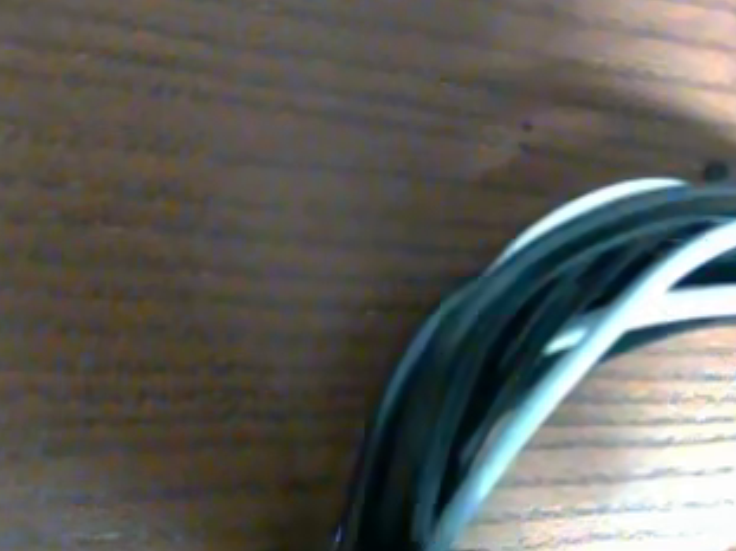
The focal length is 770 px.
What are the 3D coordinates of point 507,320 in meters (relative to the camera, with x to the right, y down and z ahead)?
(0.017, 0.006, 0.093)

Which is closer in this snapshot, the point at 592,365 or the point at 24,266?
the point at 24,266

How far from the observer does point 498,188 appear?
0.315 feet

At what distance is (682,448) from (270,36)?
0.084 meters

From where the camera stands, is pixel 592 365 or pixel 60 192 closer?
pixel 60 192

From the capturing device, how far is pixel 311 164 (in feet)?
0.286

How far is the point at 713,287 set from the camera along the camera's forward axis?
0.101 meters

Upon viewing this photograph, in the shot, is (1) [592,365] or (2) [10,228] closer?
(2) [10,228]

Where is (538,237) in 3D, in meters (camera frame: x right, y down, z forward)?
(0.021, -0.005, 0.097)

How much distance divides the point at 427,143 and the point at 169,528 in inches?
2.15

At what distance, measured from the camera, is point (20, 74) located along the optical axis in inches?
2.97

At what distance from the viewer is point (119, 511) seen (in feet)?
0.284

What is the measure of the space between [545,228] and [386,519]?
4.1cm

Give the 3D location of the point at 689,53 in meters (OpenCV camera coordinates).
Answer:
(0.042, -0.029, 0.102)

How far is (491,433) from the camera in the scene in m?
0.094

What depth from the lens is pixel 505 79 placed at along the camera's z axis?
0.307 ft

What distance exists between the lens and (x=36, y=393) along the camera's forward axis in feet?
0.266

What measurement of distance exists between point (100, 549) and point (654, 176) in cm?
8.4

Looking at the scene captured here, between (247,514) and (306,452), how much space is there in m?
0.010

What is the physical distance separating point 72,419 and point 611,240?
6.7 cm

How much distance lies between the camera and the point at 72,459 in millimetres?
84
